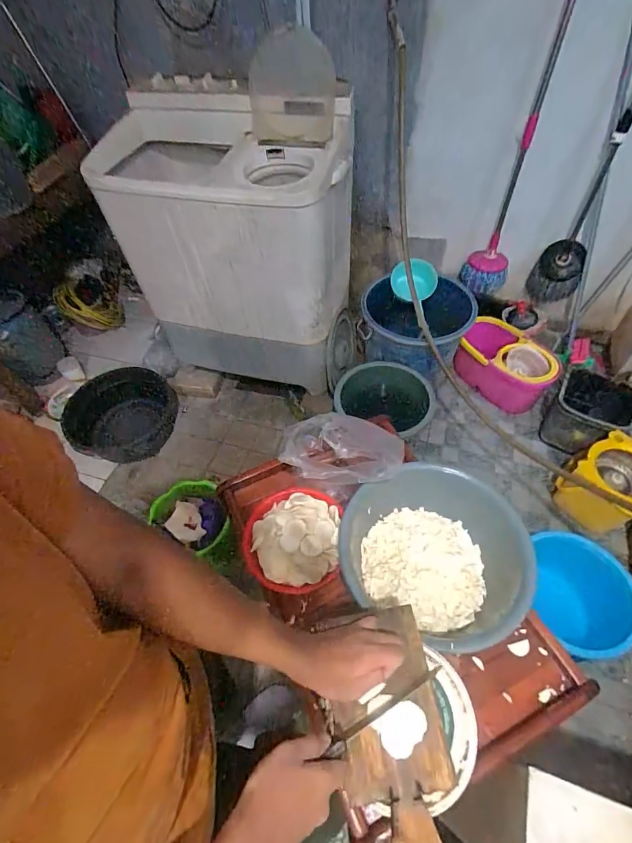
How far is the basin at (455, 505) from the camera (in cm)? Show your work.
Edge pixels: (338, 560), (536, 561)
Real size ~ 35.4 cm
Apparent size = sqrt((536 - 338)**2 + (561 - 560)**2) = 198 px
Focal length ~ 400 px
Distance = focal length * real size / apparent size = 400 * 35.4 / 198 = 71.5 cm
